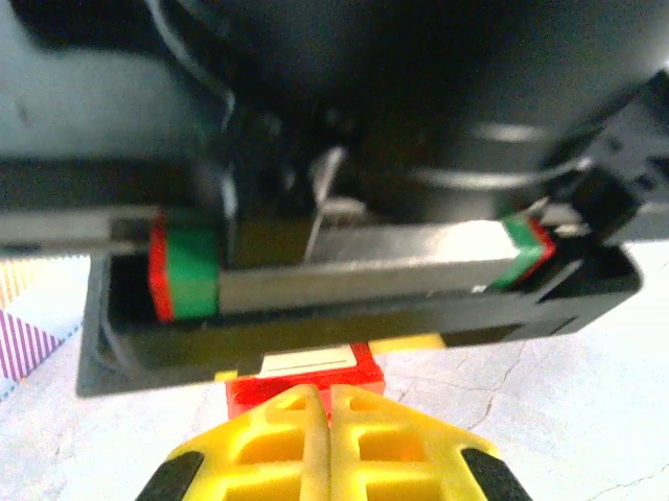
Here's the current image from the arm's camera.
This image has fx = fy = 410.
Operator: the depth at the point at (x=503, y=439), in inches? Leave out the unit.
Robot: 8.7
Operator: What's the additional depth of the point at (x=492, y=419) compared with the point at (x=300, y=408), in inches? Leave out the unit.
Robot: 6.0
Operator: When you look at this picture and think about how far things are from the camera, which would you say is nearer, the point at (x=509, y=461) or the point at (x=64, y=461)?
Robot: point at (x=509, y=461)
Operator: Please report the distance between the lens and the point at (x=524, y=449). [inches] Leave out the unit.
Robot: 8.4
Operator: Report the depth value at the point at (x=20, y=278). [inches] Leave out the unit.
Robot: 21.4
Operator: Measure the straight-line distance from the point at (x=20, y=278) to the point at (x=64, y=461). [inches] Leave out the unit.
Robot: 10.4
